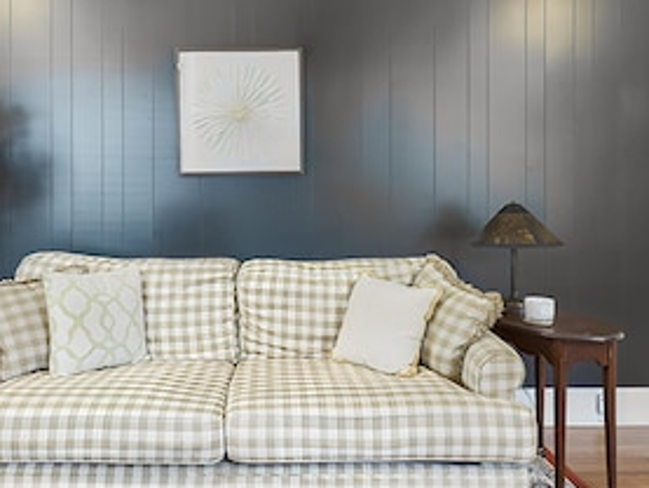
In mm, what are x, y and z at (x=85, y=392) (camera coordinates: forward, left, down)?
(2468, 788, 486)

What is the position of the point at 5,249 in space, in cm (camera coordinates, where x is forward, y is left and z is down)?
(363, 156, 3)

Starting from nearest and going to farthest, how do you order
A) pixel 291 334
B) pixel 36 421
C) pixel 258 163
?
pixel 36 421 < pixel 291 334 < pixel 258 163

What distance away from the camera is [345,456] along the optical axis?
2409 millimetres

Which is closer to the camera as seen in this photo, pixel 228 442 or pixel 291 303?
pixel 228 442

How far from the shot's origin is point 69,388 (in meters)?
2.51

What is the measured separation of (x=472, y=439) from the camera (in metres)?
2.43

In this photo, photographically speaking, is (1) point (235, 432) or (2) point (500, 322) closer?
(1) point (235, 432)

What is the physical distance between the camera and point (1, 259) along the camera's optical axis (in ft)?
11.9

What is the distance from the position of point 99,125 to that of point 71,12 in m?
0.57

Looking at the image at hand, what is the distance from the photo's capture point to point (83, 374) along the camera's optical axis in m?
2.73

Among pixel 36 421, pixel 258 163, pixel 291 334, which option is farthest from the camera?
pixel 258 163

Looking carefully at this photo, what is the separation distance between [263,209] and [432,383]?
1.45 meters

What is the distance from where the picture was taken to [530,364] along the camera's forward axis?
393 cm

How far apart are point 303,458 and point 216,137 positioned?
179 cm

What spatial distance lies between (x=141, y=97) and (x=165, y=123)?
0.56ft

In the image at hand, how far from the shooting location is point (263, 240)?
12.4 feet

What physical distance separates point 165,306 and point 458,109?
1.76m

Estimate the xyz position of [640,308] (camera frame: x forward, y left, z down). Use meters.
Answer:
(3.97, -1.59, 0.32)

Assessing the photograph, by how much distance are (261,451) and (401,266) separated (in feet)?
3.90

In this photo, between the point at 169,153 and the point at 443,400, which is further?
the point at 169,153

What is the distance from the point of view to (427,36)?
3783 millimetres

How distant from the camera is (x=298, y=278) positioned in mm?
3197
